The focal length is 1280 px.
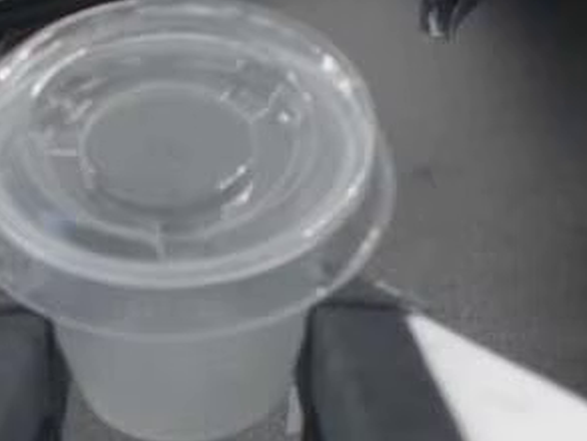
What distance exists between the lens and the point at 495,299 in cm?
43.2

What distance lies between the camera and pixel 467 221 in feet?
1.541

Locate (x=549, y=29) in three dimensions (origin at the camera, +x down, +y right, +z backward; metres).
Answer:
(-0.080, 0.107, -0.558)

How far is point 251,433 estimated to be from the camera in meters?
0.411

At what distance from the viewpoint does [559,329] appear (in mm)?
412

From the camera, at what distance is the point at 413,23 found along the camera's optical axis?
59.7 cm

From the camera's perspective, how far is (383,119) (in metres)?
0.540

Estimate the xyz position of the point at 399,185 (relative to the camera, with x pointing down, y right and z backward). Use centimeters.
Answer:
(-1.3, 4.1, -50.0)

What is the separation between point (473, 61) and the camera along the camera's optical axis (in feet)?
1.822

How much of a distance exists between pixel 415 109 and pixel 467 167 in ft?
0.176

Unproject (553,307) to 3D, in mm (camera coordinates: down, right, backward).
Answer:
(28, 84, -422)

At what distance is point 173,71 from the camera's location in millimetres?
112

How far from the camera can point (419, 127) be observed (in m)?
0.528

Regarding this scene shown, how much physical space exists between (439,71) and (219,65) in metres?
0.452

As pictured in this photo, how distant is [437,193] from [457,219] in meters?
0.020

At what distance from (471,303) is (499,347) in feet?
0.080
